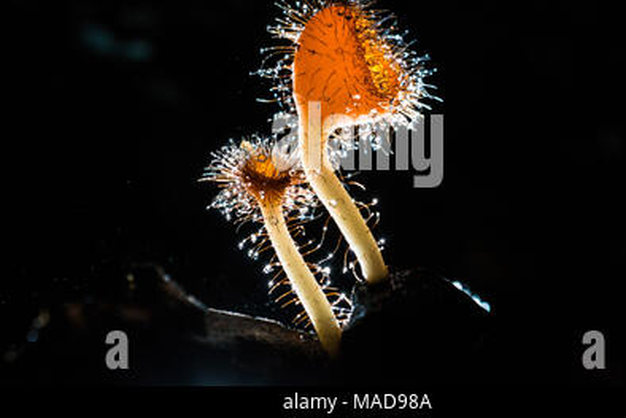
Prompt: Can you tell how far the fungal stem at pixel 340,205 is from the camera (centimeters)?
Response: 6.9

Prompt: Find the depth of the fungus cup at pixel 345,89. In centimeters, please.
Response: 6.7

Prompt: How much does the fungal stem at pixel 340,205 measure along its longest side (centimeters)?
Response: 1.6

